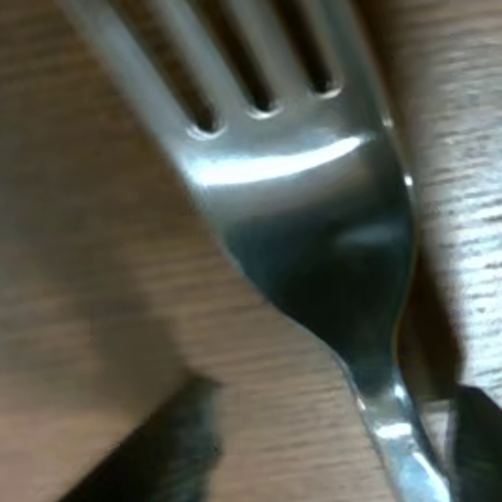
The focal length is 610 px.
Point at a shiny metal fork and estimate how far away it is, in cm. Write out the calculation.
Pixel: (295, 173)
Edges: (196, 203), (380, 80)
Size in the image = √((380 − 196)² + (203 − 80)²) = 221 px
Physical size ≈ 2.7 cm
Depth = focal length × physical size / size in the image = 610 × 2.7 / 221 = 7.5 cm
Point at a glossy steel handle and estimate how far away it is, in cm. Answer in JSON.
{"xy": [418, 480], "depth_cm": 10.2}
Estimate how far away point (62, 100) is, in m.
0.070
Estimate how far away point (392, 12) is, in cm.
6.7
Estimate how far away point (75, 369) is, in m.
0.091
